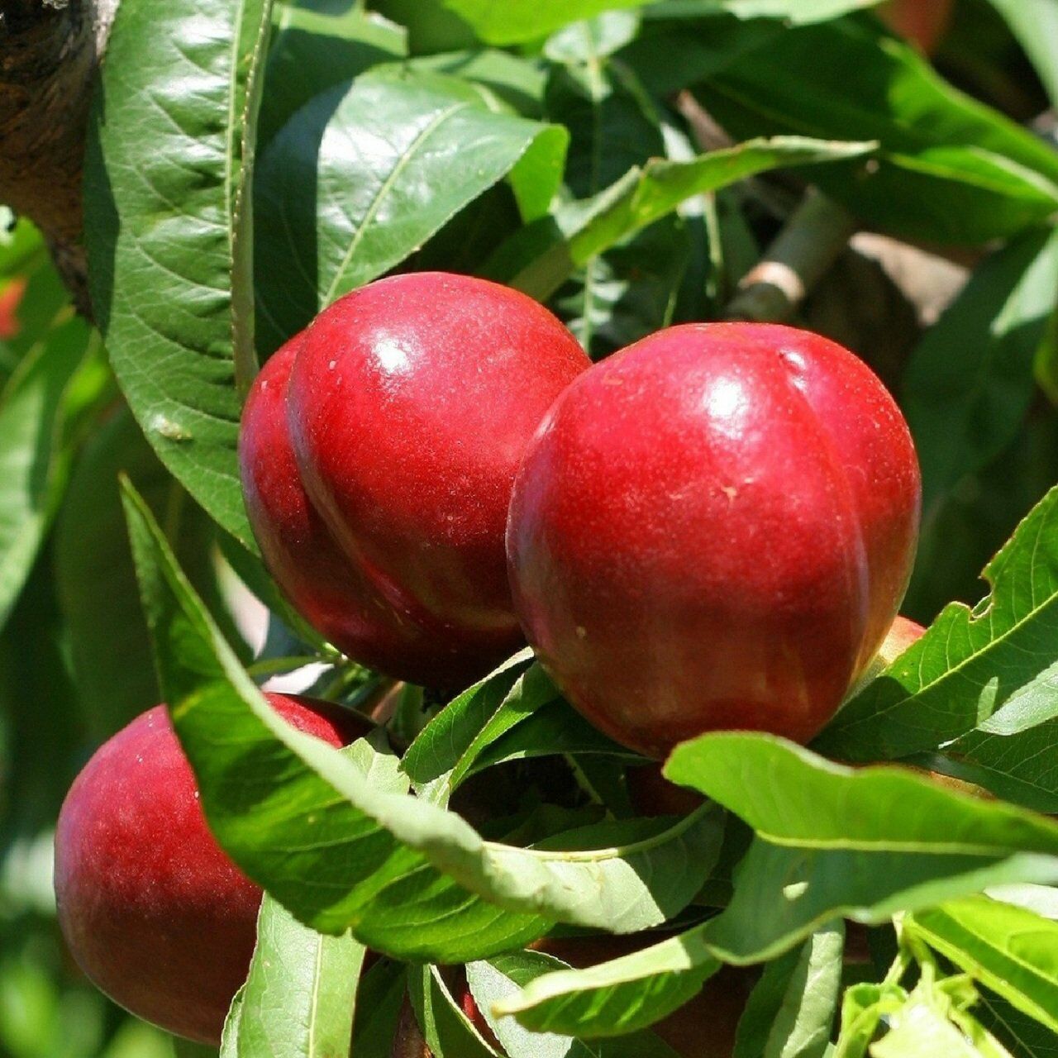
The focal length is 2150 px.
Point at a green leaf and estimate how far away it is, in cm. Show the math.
Location: (383, 830)
Endpoints: (163, 690), (633, 931)
Apparent size = √((633 - 163)² + (931 - 690)²) = 528 px
Real size ≈ 7.8 cm
Depth = focal length × real size / apparent size = 2150 × 7.8 / 528 = 31.8 cm
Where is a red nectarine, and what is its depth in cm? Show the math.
Location: (713, 533)
Endpoints: (593, 721), (837, 346)
Apparent size = √((837 - 593)² + (721 - 346)²) = 447 px
Real size ≈ 7.0 cm
Depth = focal length × real size / apparent size = 2150 × 7.0 / 447 = 33.7 cm
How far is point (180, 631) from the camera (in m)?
0.304
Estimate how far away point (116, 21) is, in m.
0.455
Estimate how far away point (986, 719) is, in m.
0.360
